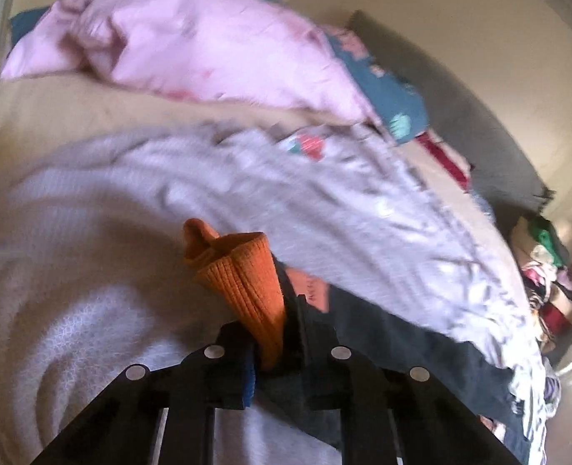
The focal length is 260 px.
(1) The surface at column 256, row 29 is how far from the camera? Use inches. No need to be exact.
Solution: 12
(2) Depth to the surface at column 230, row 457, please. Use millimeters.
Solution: 93
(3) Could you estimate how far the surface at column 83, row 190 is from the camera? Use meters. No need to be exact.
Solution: 0.14
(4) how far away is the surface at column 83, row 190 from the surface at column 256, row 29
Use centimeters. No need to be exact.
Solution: 35
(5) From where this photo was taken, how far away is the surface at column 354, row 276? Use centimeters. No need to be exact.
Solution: 23
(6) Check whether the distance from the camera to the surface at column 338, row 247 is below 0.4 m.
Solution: Yes
